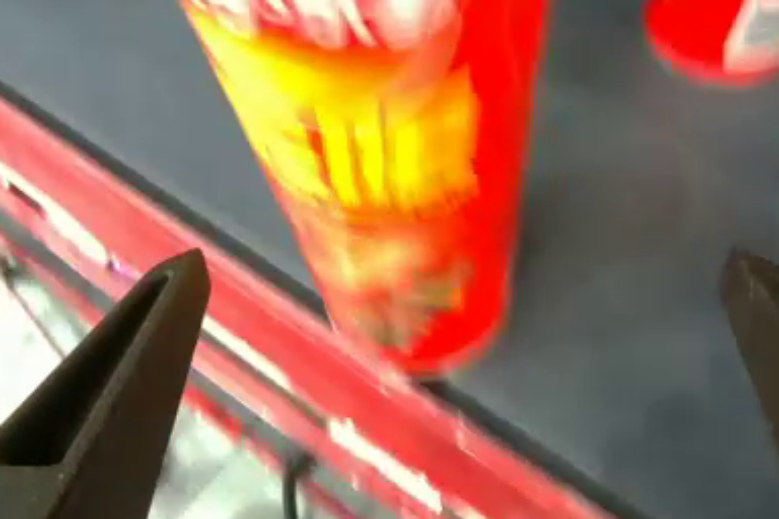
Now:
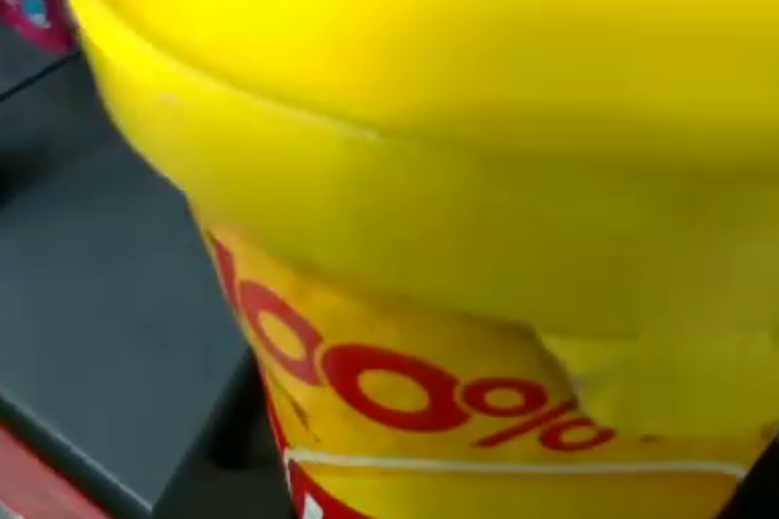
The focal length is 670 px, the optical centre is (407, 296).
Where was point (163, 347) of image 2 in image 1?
[191, 76]
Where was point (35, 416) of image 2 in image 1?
[81, 133]
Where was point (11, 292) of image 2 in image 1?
[52, 32]
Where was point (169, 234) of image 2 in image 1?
out of view
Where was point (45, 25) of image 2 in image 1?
out of view
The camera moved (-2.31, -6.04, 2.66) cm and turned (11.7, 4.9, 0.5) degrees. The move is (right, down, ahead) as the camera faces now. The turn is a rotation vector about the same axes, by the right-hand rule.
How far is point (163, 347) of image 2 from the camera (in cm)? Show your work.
Same point in image 1: (191, 76)
Lens distortion: small
Without the rotation = (191, 76) rotated by (-11.7, -4.9, -0.5) degrees = (136, 218)
Disparity in y = 218 − 347 = -129 px
Pixels from centre = 218 − 296 = -78 px
Depth = (focal length × move down − pixels from centre × move ahead) ÷ disparity = (670 × (-6.04) − (-78) × 2.66) ÷ (-129) = (-4046.8 − (-207.48)) ÷ (-129) = -3839.32 ÷ (-129) = 29.8 cm
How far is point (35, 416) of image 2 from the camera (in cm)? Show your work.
Same point in image 1: (81, 133)
Lens distortion: small
Without the rotation = (81, 133) rotated by (-11.7, -4.9, -0.5) degrees = (17, 272)
Disparity in y = 272 − 416 = -144 px
Pixels from centre = 272 − 296 = -24 px
Depth = (focal length × move down − pixels from centre × move ahead) ÷ disparity = (670 × (-6.04) − (-24) × 2.66) ÷ (-144) = (-4046.8 − (-63.84)) ÷ (-144) = -3982.96 ÷ (-144) = 27.7 cm
